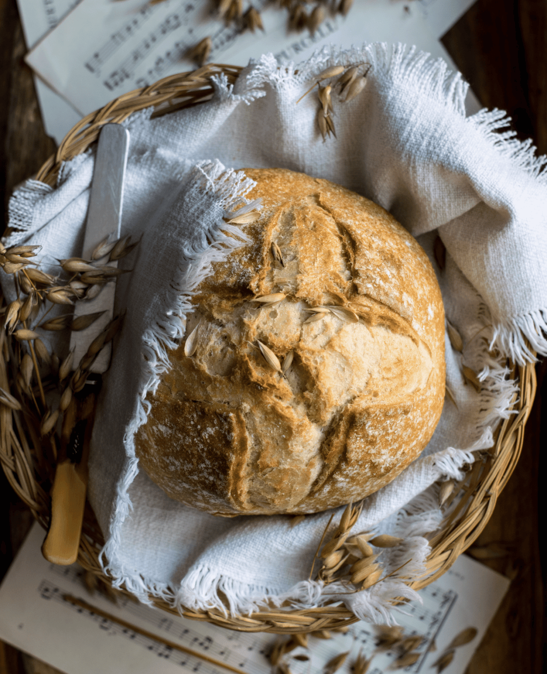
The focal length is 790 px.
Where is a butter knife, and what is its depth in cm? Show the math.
Location: (82, 339)
Edge pixels: (62, 562), (116, 124)
Span in pixels = sqrt((116 - 62)**2 + (562 - 124)**2) = 441 px
Physical span ~ 24.9 cm
Distance from the camera = focal length * physical span / span in pixels = 790 * 24.9 / 441 = 44.6 cm
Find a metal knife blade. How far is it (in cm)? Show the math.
Location: (98, 231)
Edge pixels: (90, 369), (115, 124)
Span in pixels = sqrt((115 - 90)**2 + (369 - 124)**2) = 246 px
Physical span ~ 13.9 cm
Distance from the camera = focal length * physical span / span in pixels = 790 * 13.9 / 246 = 44.6 cm
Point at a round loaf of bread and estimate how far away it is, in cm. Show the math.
Location: (329, 374)
Edge pixels: (221, 514), (380, 210)
Span in pixels = sqrt((380 - 221)**2 + (514 - 210)**2) = 343 px
Physical span ~ 17.4 cm
Distance from the camera = focal length * physical span / span in pixels = 790 * 17.4 / 343 = 40.1 cm
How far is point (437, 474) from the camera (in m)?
0.454
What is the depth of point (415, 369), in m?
0.412
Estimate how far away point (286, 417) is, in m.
0.388
